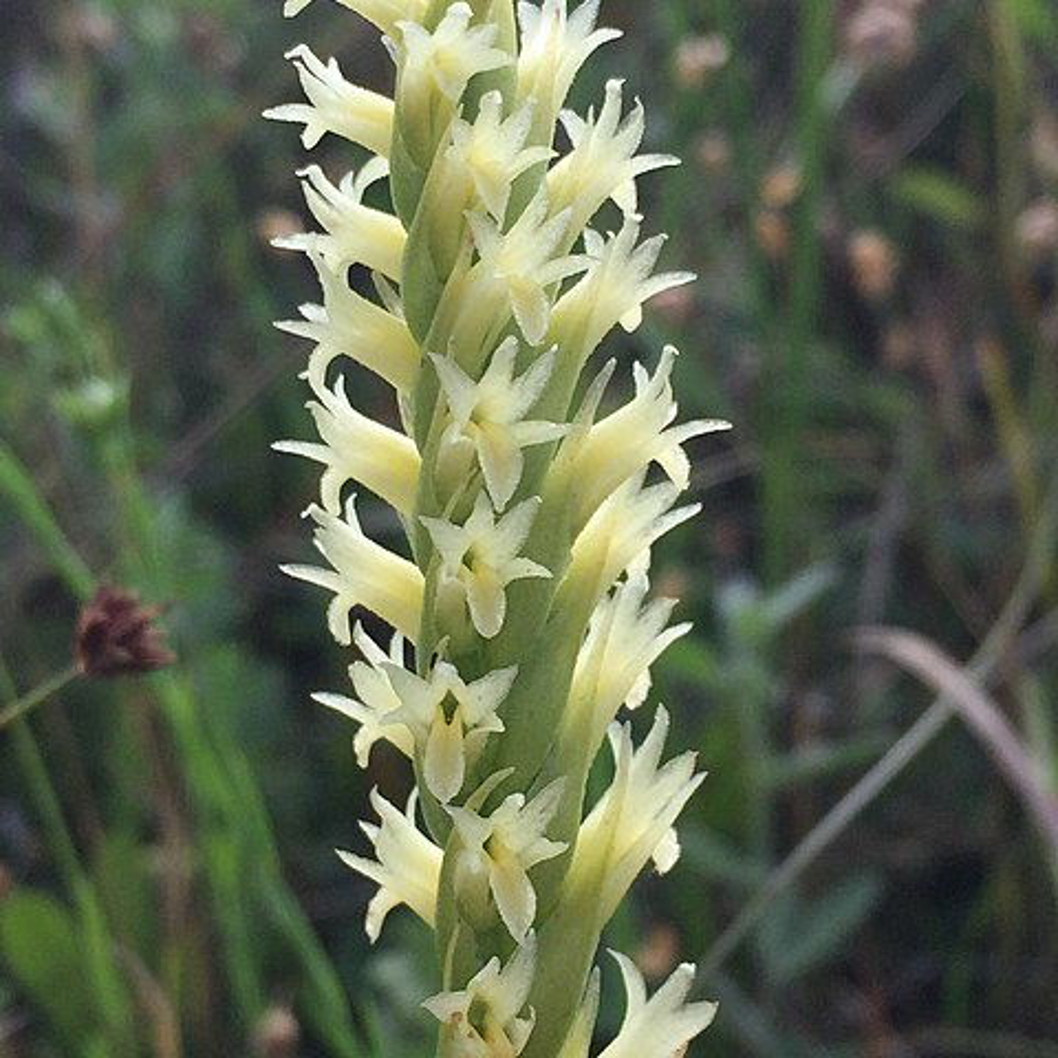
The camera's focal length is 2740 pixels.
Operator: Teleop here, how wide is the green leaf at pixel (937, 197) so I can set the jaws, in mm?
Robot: roughly 5 millimetres
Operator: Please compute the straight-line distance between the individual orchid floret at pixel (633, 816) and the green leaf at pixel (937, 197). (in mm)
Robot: roughly 157 millimetres
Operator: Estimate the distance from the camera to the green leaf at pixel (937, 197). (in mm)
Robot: roughly 305 millimetres
